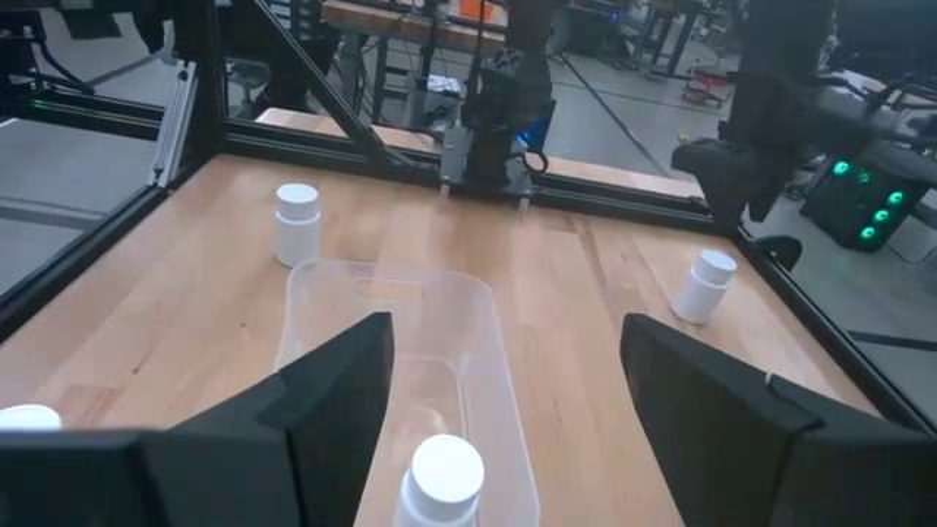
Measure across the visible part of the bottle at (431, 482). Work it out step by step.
Physical span: about 3.9 cm
Endpoints: (402, 477), (479, 491)
Apparent span = sqrt((479 - 402)^2 + (491 - 477)^2) = 78 px
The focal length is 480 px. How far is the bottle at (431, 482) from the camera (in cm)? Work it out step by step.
Depth = focal length * physical span / apparent span = 480 * 3.9 / 78 = 24.0 cm
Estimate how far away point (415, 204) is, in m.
0.59
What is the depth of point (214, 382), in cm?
32.2
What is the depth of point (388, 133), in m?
0.76
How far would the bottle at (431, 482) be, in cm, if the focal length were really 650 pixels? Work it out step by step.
Depth = focal length * physical span / apparent span = 650 * 3.9 / 78 = 32.5 cm
